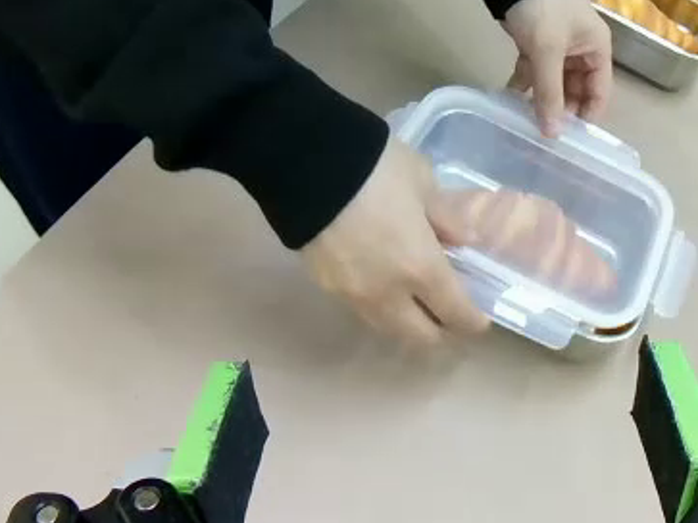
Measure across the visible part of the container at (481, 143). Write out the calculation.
Physical span ≈ 19.7 cm
Edges: (487, 93), (622, 342)
Span in the image = sqrt((622 - 487)^2 + (342 - 93)^2) = 283 px
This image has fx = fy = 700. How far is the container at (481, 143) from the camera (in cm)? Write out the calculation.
Distance from the camera = focal length * physical span / span in the image = 700 * 19.7 / 283 = 48.7 cm
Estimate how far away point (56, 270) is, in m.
0.42
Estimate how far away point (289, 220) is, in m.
0.35
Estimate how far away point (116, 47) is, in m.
0.31
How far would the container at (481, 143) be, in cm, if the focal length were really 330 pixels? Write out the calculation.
Distance from the camera = focal length * physical span / span in the image = 330 * 19.7 / 283 = 23.0 cm
